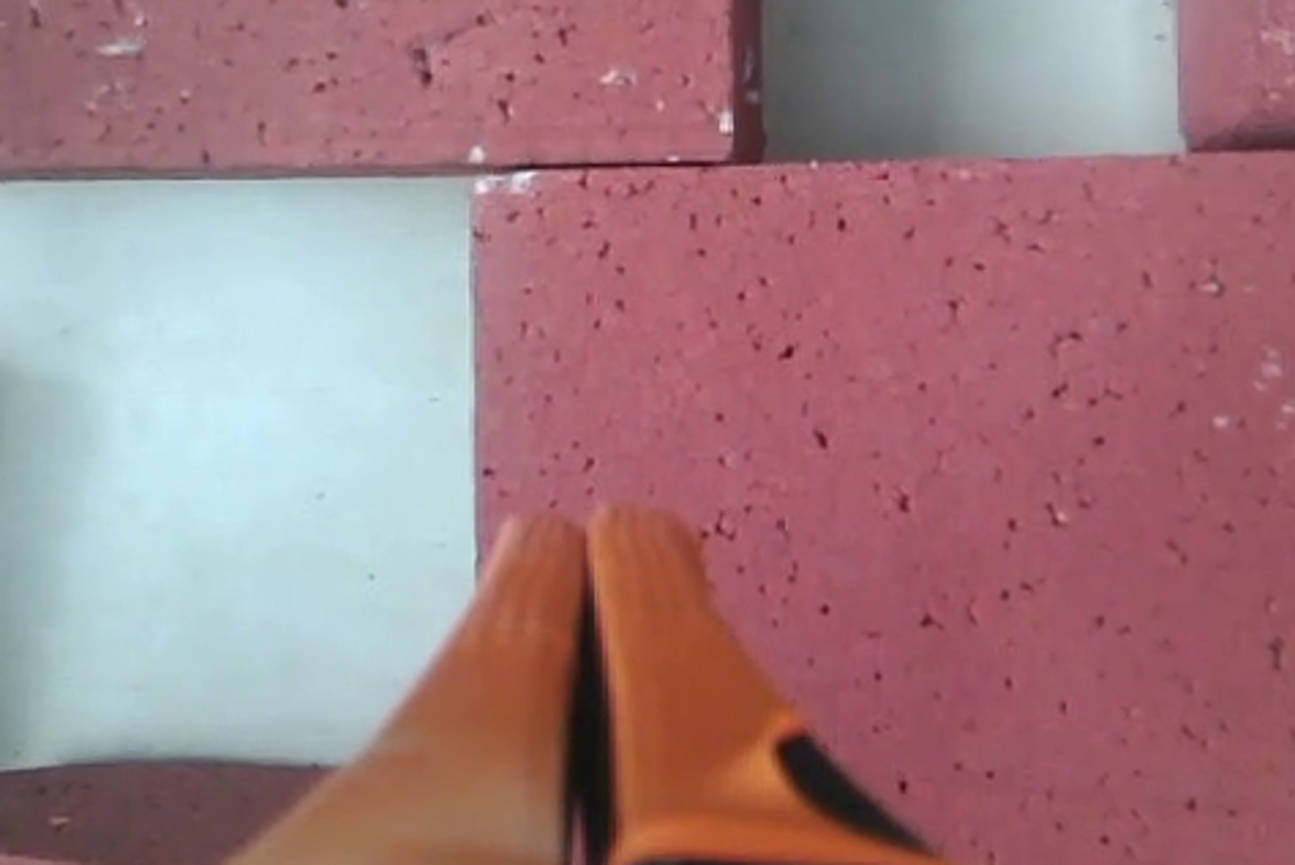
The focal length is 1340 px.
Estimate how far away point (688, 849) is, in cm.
6.9
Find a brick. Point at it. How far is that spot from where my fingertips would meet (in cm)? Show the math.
Where the fingertips would meet: at (592, 610), depth: about 12.0 cm
Brick: at (1072, 467), depth: about 19.4 cm
Forward = object depth - fingertip depth = 19.4 - 12.0 = 7.4 cm
Right of the fingertips: about 6.9 cm
Down from the fingertips: about -0.1 cm
Distance = sqrt(forward^2 + right^2 + down^2) = sqrt(7.4^2 + 6.9^2 + (-0.1)^2) = 10.1 cm
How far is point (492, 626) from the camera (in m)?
0.093
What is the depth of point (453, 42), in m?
0.216
